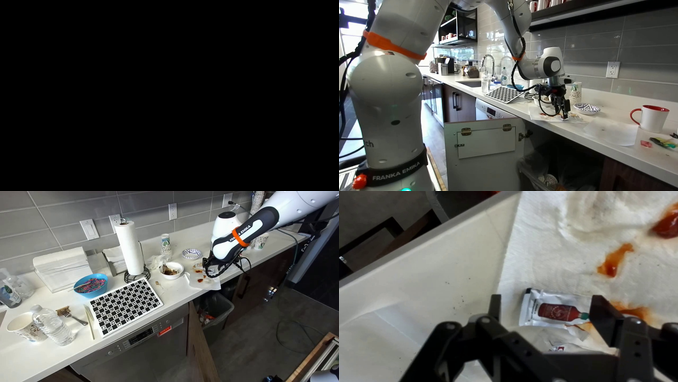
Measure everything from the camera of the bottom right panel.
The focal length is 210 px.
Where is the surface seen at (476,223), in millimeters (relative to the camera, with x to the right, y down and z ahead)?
(-24, -46, 153)

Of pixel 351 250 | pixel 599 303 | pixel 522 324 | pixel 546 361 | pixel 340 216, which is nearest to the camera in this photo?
pixel 546 361

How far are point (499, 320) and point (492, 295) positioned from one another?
2.5 cm

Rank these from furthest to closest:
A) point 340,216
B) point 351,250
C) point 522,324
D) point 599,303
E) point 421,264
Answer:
point 340,216, point 351,250, point 522,324, point 421,264, point 599,303

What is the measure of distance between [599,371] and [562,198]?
10.7cm

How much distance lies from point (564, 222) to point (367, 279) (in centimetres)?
17.3

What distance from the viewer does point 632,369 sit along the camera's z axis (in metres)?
0.076

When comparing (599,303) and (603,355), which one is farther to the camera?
(599,303)

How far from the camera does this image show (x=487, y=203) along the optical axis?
15.7 cm

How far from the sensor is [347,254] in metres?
0.341

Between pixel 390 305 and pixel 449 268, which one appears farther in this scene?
pixel 390 305

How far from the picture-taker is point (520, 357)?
8.4 centimetres

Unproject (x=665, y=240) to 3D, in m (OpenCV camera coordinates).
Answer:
(0.114, -0.033, 0.154)

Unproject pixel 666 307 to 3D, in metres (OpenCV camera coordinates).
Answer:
(0.139, 0.018, 0.187)

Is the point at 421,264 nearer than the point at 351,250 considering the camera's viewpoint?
Yes

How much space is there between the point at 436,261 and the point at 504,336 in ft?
0.336

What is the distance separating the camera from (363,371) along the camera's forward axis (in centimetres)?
25.9

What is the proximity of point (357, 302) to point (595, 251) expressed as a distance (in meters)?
0.219

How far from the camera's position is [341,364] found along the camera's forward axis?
25.0cm

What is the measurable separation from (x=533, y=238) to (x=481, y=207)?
4.6 cm

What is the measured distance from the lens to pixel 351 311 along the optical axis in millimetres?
206

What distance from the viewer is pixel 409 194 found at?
94.6 centimetres

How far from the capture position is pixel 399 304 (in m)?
0.200
